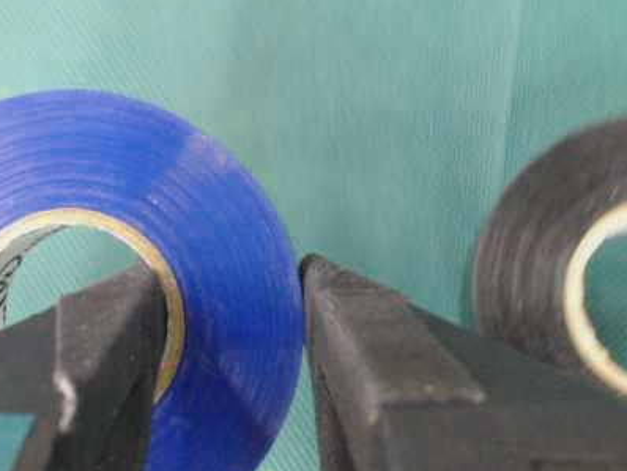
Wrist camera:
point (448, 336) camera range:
4.4 in
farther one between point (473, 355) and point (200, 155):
Point (200, 155)
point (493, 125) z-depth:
8.6 in
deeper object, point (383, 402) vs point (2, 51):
Point (2, 51)
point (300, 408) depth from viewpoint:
8.3 in
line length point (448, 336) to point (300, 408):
4.0 in
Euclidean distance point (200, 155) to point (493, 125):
3.6 in
